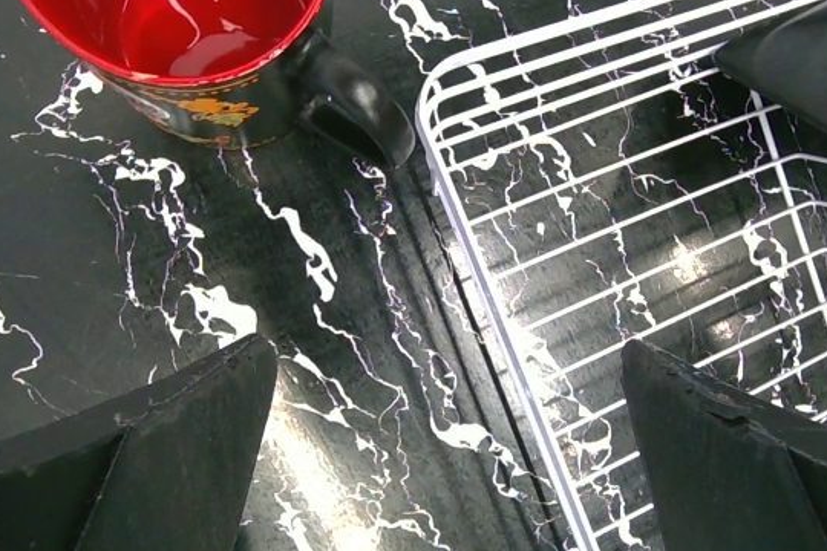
How far away is the red mug from the hand's fingertips (centimeters)? Format: JSON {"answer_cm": 24.0}
